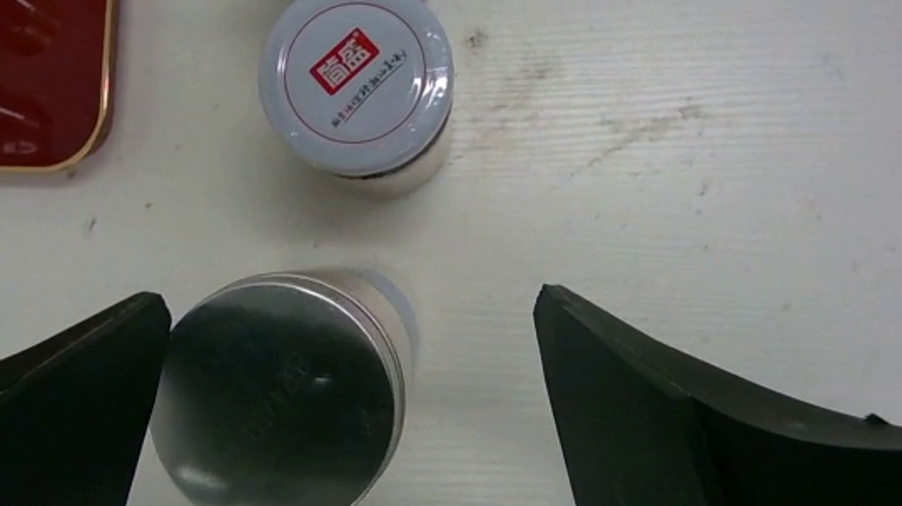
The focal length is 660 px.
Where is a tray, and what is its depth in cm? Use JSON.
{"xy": [14, 29], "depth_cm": 31.8}
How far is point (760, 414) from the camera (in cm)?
7.5
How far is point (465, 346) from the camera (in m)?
0.289
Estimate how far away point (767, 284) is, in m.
0.276
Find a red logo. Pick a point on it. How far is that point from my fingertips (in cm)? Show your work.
Where the fingertips would meet: at (349, 305), depth: about 14.9 cm
Red logo: at (356, 50), depth: about 20.2 cm
Forward = object depth - fingertip depth = 20.2 - 14.9 = 5.3 cm
Right of the fingertips: about 0.0 cm
Down from the fingertips: about -7.1 cm
Distance = sqrt(forward^2 + right^2 + down^2) = sqrt(5.3^2 + 0.0^2 + (-7.1)^2) = 8.9 cm
